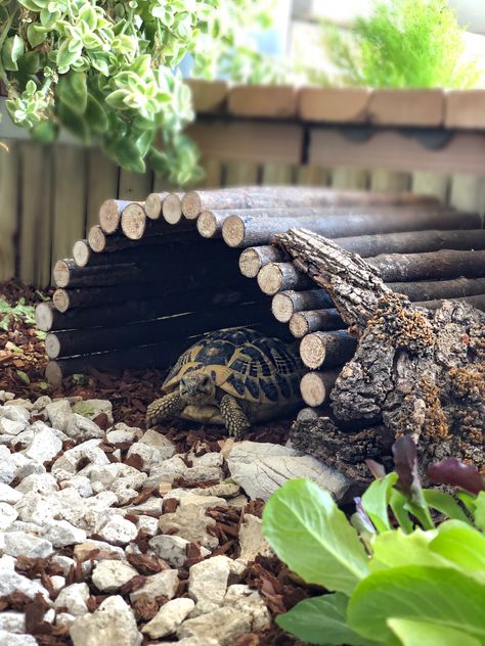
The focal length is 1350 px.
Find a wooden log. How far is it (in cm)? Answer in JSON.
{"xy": [287, 198], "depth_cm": 130.8}
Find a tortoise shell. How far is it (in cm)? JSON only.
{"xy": [243, 366], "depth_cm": 144.5}
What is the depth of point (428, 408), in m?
1.20
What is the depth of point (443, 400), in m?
1.23
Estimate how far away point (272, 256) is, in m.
1.31
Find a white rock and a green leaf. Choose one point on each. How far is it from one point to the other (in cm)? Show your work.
White rock: pixel (278, 469), depth: about 123.0 cm
Green leaf: pixel (314, 537), depth: about 96.1 cm
Offset across the image: about 2.6 cm
Depth offset = 123.0 - 96.1 = 26.9 cm
Distance = sqrt(offset across the image^2 + depth offset^2) = sqrt(2.6^2 + 26.9^2) = 27.0 cm
